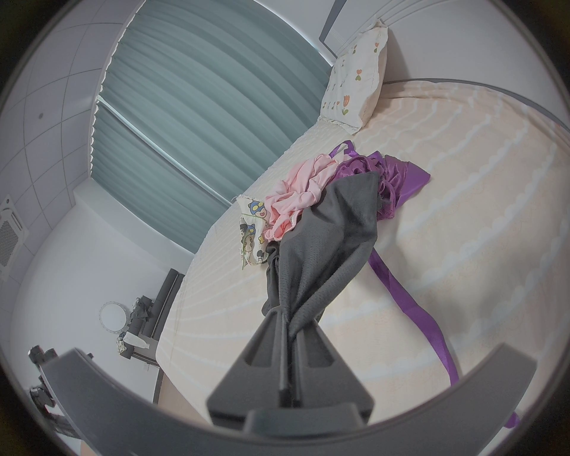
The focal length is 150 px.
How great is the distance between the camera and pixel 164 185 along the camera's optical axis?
1738 mm

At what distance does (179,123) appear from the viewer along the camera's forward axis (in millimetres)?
1217

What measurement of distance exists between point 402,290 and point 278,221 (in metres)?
0.249

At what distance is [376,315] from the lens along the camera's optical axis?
0.155 metres

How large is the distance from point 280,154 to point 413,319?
1606 mm

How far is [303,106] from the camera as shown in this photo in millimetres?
1155

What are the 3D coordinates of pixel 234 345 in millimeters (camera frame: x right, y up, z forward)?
(-119, -274, 299)

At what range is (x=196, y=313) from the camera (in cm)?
58.5

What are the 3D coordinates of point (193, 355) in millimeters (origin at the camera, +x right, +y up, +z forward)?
(-316, -443, 390)

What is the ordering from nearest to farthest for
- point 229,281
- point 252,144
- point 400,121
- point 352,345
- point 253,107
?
point 352,345
point 400,121
point 229,281
point 253,107
point 252,144

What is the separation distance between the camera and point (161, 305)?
1.860 metres

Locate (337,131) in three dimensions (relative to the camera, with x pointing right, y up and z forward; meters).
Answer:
(0.234, 0.429, 0.592)

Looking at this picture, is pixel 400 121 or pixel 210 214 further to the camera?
pixel 210 214

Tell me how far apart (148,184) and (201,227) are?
1045 millimetres

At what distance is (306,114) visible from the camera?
1205 millimetres

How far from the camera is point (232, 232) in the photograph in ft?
2.787

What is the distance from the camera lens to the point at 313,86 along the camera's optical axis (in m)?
1.029

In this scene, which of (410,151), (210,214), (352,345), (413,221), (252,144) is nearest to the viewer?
(352,345)

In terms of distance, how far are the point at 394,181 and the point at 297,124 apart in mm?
1373

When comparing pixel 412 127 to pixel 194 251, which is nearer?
pixel 412 127

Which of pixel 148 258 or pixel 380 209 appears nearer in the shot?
pixel 380 209

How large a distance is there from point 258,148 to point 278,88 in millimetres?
602

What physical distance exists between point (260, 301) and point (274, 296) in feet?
0.257
